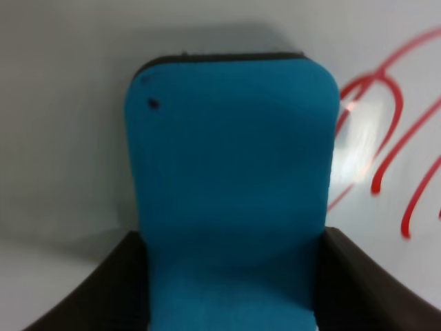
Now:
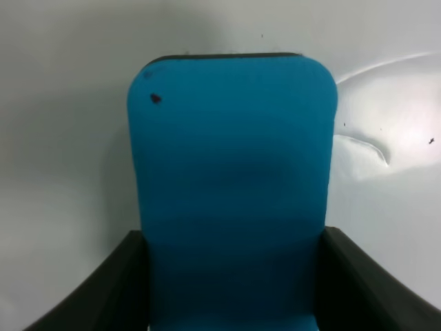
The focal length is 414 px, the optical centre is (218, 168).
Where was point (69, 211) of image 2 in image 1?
out of view
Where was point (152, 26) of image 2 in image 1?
out of view
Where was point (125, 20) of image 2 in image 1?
out of view
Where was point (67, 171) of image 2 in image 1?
out of view
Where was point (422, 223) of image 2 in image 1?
out of view
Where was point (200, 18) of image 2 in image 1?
out of view
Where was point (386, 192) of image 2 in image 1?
out of view
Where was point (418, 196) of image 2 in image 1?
out of view
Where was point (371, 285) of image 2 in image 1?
on the gripper
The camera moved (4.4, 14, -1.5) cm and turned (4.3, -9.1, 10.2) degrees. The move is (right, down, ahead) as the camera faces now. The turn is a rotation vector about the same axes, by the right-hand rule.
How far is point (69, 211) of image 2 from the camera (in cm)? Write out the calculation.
Same point in image 1: out of view, so can't triangulate
Estimated depth ≈ 17.3 cm
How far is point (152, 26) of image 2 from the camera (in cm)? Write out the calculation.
Same point in image 1: out of view, so can't triangulate
Estimated depth ≈ 15.4 cm
